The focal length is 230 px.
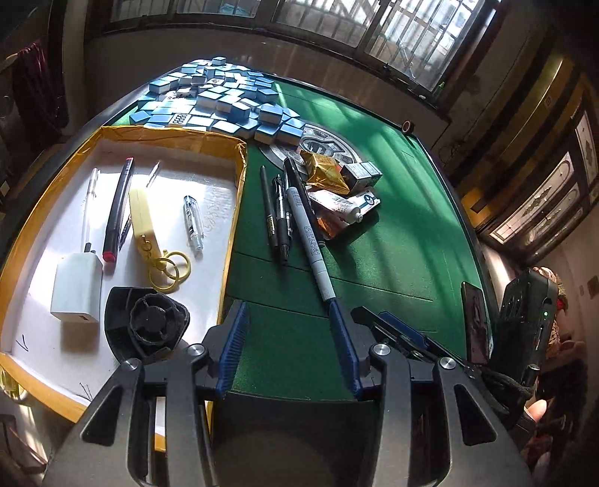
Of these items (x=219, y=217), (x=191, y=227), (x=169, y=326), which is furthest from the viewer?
(x=219, y=217)

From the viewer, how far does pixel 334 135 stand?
46.2 centimetres

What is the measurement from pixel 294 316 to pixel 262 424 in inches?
4.21

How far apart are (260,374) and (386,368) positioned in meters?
0.143

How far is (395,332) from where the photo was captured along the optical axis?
138 mm

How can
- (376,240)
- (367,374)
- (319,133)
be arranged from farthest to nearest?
(319,133) > (376,240) > (367,374)

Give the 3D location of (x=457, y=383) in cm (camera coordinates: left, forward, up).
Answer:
(-5.6, 5.1, -4.5)

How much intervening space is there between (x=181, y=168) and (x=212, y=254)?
13.4 centimetres

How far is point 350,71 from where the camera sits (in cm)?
105.1

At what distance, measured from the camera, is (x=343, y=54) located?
1.010 m

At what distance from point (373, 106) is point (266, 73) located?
0.929m

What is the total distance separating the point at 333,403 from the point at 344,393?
0.023 metres

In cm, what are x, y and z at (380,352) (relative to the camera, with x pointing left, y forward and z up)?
(-3.3, 7.3, -3.8)

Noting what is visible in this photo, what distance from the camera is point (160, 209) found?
0.727ft

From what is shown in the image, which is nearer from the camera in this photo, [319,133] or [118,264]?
[118,264]

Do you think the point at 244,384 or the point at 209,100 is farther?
the point at 209,100

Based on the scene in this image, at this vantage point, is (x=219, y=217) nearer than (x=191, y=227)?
No

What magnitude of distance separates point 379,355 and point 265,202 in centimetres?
23.4

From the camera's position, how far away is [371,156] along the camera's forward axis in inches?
18.19

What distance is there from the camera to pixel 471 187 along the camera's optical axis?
1205 mm

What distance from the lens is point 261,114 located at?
1.165 ft

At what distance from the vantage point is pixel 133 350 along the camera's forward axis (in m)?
0.122

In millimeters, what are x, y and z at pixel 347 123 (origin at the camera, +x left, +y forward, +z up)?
(-158, 537, 327)
